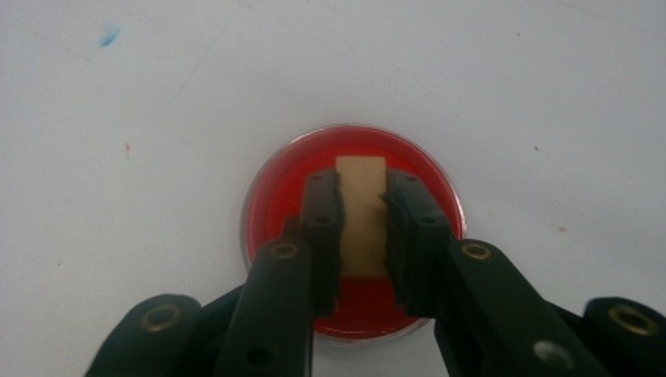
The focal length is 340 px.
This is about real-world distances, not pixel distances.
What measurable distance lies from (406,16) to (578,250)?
13.1 cm

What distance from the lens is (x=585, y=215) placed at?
0.458 ft

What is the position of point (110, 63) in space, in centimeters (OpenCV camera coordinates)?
(-10.2, -5.7, 15.6)

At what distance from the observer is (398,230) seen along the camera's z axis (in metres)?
0.08

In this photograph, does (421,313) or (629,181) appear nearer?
(421,313)

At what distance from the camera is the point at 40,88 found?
151 mm

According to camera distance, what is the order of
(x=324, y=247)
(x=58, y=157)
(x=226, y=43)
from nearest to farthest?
(x=324, y=247) < (x=58, y=157) < (x=226, y=43)

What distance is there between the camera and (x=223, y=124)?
148mm

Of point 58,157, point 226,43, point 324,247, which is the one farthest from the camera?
point 226,43

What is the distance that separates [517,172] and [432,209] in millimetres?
87

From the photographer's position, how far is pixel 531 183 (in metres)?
0.14

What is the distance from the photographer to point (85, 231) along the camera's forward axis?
5.19 inches

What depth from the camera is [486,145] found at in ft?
0.49

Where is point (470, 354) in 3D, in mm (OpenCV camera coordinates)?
(25, 30, 62)

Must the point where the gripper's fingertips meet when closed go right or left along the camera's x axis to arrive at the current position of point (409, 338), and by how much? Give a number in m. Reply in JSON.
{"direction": "right", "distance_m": 0.019}

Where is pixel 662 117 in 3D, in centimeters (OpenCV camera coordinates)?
(15.1, -3.3, 15.6)

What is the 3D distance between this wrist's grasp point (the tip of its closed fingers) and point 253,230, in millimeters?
37

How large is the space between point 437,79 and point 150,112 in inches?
5.12

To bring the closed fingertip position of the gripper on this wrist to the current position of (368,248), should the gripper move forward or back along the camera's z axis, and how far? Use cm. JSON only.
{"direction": "back", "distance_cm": 1.9}

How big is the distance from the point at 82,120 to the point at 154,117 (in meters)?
0.03

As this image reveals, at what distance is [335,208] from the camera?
8.2 cm

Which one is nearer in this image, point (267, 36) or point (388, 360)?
point (388, 360)

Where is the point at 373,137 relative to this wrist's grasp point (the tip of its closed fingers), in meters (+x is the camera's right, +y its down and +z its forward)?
(0.007, -0.026, 0.019)

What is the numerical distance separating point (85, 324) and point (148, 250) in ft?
0.10

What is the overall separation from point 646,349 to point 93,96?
0.636 feet

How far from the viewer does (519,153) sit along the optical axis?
14.8 cm

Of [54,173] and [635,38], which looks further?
[635,38]
